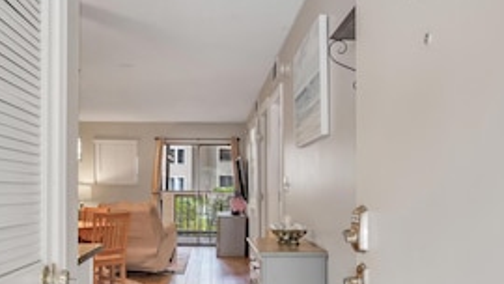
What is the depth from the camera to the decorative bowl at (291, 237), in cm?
294.7
